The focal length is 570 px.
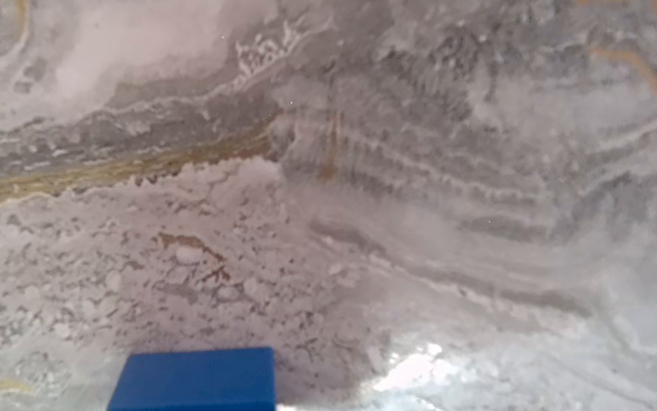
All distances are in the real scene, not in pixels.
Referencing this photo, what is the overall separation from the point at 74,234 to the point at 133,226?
12mm

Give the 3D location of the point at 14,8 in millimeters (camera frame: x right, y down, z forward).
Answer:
(-58, -34, 98)

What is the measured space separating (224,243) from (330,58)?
3.9 cm

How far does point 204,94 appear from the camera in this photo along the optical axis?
10.6cm

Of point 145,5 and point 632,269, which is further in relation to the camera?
point 632,269

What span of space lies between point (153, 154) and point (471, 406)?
8.4 centimetres

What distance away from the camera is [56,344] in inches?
4.48

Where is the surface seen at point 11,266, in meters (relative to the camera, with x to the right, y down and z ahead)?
(-0.066, 0.012, 0.109)

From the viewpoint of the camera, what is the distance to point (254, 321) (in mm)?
118

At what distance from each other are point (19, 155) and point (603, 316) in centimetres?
12.2

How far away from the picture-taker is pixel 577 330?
0.419 ft

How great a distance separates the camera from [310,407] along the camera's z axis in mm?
125

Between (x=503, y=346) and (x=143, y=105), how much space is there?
0.286 feet

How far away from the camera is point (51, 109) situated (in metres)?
0.103

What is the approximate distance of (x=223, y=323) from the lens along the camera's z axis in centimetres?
11.8

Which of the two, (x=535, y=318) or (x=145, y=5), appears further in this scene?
(x=535, y=318)

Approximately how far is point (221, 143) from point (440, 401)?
0.070 meters

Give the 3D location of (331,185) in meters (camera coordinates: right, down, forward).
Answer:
(0.000, -0.004, 0.114)

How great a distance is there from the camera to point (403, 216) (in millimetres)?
117

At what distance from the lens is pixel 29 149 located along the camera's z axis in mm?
104
